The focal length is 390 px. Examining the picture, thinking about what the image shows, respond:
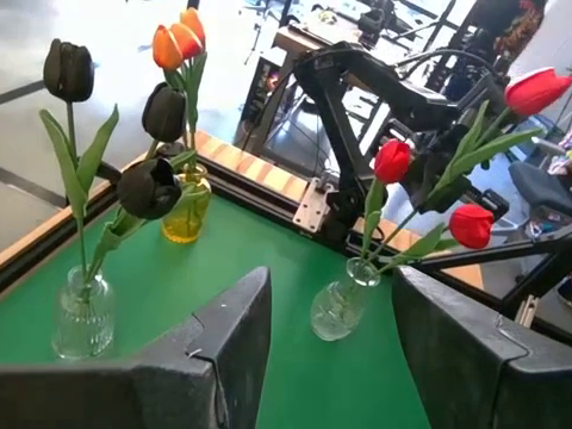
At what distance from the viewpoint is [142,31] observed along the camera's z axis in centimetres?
331.8

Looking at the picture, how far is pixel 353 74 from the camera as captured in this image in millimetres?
650

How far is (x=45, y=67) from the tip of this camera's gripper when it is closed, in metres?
0.302

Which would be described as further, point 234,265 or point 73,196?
point 234,265

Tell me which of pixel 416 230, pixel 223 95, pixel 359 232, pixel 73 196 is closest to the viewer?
pixel 73 196

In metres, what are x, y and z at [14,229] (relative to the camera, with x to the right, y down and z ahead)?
(-1.033, 0.057, 1.490)

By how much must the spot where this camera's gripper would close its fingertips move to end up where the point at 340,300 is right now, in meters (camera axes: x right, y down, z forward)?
(0.064, 0.102, 0.434)

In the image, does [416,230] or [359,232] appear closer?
[359,232]

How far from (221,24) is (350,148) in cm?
378.2

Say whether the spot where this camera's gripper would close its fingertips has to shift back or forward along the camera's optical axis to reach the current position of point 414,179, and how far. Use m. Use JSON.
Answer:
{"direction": "forward", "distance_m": 0.379}

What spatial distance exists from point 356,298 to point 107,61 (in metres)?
2.850

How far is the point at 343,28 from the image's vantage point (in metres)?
2.247

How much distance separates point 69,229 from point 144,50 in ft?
9.658

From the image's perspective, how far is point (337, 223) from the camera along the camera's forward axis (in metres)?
0.719

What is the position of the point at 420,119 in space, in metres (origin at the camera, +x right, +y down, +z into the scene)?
(0.197, -0.139, 0.560)

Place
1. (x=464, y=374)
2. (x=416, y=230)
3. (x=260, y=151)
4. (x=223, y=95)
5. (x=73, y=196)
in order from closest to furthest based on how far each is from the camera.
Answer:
(x=464, y=374) < (x=73, y=196) < (x=416, y=230) < (x=260, y=151) < (x=223, y=95)

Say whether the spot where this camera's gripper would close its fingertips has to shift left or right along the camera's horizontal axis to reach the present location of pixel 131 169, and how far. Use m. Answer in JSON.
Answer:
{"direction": "left", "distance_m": 0.107}

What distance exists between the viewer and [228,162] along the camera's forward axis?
33.03 inches

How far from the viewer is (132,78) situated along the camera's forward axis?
2.680 metres

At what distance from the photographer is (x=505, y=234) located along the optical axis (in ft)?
8.677

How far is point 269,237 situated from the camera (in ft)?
2.326

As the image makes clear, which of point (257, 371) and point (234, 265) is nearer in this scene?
point (257, 371)

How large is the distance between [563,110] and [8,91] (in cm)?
549.3

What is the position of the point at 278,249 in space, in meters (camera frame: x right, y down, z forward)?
(-0.013, 0.063, 0.692)

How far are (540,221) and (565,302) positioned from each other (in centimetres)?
60.5

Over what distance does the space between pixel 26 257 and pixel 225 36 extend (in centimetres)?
369.9

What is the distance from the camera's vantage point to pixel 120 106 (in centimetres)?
237.9
